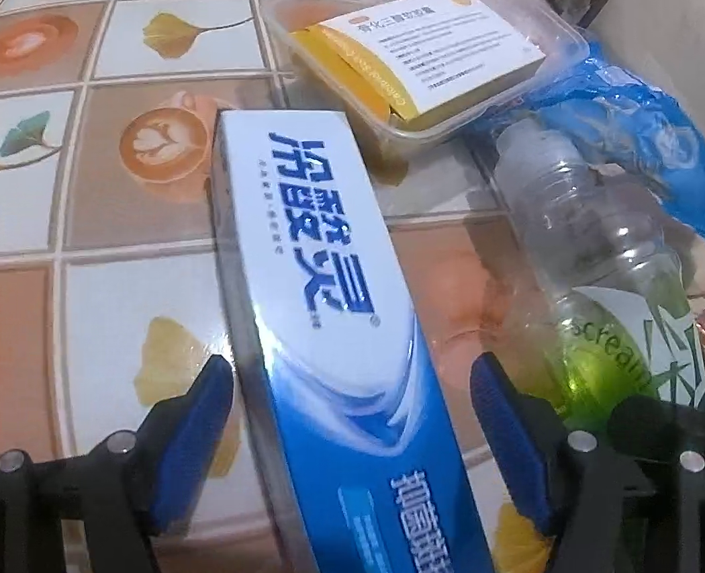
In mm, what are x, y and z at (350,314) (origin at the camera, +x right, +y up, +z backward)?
(-1, -7, -112)

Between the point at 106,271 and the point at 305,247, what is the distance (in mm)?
75

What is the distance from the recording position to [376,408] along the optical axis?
0.10 meters

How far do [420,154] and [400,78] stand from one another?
1.81 inches

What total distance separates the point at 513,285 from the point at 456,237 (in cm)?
3.4

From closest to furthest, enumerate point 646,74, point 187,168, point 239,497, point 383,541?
point 383,541 < point 239,497 < point 187,168 < point 646,74

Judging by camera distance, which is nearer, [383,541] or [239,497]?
[383,541]

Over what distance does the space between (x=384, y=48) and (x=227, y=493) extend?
18.6 centimetres

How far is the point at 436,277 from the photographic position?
0.553ft

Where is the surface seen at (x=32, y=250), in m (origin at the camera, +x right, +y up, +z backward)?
(-0.119, 0.011, -0.120)

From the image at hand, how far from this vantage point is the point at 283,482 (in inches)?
3.79

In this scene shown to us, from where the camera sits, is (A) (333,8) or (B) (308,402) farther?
(A) (333,8)

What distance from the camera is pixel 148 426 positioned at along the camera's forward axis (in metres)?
0.08

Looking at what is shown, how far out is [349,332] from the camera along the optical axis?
0.359ft

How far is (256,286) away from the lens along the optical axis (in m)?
0.11

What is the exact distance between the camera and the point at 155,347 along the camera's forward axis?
124mm

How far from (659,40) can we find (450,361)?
1734 millimetres

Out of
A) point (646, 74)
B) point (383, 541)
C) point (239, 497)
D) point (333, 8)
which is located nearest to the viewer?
point (383, 541)

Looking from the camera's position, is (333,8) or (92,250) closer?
(92,250)

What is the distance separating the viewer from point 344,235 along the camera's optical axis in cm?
12.1

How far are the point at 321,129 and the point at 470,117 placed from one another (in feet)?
0.25

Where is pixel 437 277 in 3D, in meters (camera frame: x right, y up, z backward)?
(0.035, 0.004, -0.169)

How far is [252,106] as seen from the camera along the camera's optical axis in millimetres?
180
